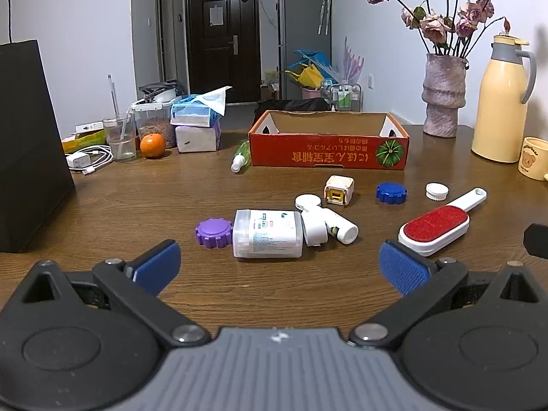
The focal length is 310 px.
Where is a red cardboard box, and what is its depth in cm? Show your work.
Position in the image: (328, 145)
Edge pixels: (248, 137), (408, 142)
Size in pixels = sqrt((408 - 248)^2 + (142 - 137)^2) = 160 px
Actual size: about 32.6 cm
Distance = focal length * actual size / size in pixels = 310 * 32.6 / 160 = 63.2 cm
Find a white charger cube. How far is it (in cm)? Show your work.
Position in the image: (338, 190)
Edge pixels: (324, 188), (353, 192)
Size in pixels = sqrt((353 - 324)^2 + (192 - 188)^2) = 29 px
Actual size: about 4.7 cm
Distance = focal length * actual size / size in pixels = 310 * 4.7 / 29 = 50.2 cm
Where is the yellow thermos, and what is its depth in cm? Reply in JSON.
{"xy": [502, 103], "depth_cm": 60.2}
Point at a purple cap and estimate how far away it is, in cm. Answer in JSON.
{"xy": [213, 232], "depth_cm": 40.3}
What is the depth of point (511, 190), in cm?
51.0
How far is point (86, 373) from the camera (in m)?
0.04
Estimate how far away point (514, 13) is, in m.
0.69
